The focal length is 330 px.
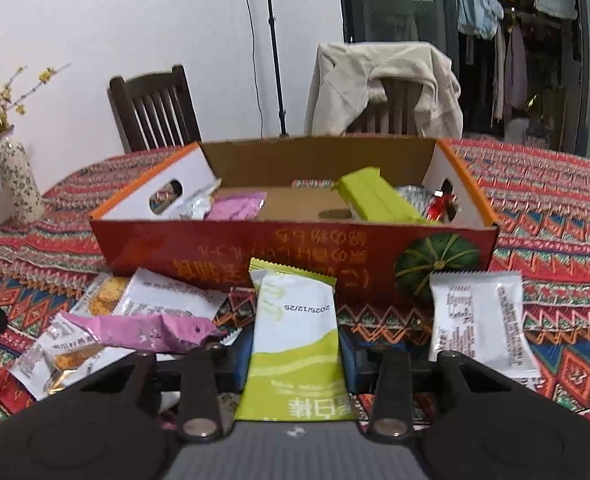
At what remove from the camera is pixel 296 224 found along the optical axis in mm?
201

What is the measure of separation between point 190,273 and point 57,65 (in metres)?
0.780

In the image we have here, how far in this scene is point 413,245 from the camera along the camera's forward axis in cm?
19.1

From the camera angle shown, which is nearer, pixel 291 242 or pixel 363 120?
pixel 291 242

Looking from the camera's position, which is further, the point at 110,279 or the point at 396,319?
the point at 110,279

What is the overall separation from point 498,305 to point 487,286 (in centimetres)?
2.0

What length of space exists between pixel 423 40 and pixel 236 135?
127.4cm

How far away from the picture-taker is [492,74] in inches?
92.62

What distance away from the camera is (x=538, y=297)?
20.7 cm

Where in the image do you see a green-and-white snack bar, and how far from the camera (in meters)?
[294,333], 0.111 meters

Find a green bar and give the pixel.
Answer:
[375, 202]

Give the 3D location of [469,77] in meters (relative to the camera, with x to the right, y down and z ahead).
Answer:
(1.636, -1.555, 2.472)

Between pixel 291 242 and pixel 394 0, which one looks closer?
pixel 291 242

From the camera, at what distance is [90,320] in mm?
154

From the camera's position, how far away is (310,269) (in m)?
0.220

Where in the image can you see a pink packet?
[235,207]

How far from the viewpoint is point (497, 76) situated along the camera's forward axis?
7.522ft

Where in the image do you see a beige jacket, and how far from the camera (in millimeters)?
(347, 79), 1040 millimeters

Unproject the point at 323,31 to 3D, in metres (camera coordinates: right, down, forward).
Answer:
(0.160, -1.181, 1.558)

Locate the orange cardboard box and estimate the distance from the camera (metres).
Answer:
[296, 250], 0.213 metres

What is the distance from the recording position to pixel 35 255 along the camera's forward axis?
0.349m

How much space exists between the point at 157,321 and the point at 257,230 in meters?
0.088

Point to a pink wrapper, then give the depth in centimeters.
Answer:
(143, 333), 14.8 centimeters
